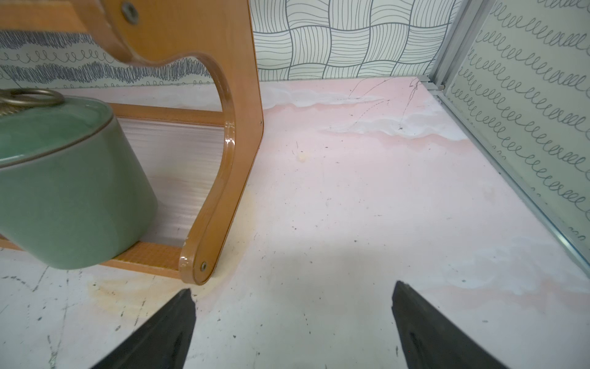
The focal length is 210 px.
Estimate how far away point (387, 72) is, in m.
0.406
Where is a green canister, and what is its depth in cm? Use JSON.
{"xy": [78, 204], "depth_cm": 11.8}
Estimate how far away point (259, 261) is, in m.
0.174
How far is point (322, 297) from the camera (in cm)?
15.8
